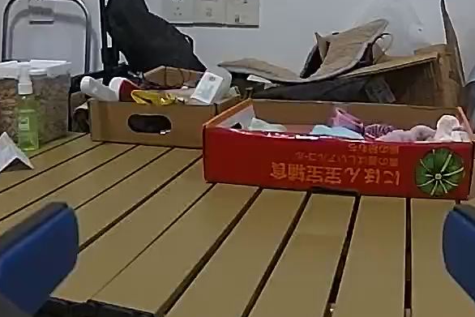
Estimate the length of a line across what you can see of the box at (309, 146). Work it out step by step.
Actual size ≈ 32.2 cm
Edge pixels: (204, 142), (474, 154)
Apparent size = √((474 - 204)² + (154 - 142)²) = 270 px
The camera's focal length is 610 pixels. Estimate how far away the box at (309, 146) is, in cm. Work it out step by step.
Depth = focal length · actual size / apparent size = 610 · 32.2 / 270 = 72.7 cm
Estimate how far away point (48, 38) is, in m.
1.630
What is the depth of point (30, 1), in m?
1.628
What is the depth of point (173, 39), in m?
1.337
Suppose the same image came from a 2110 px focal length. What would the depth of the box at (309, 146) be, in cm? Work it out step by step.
Depth = focal length · actual size / apparent size = 2110 · 32.2 / 270 = 251.6 cm
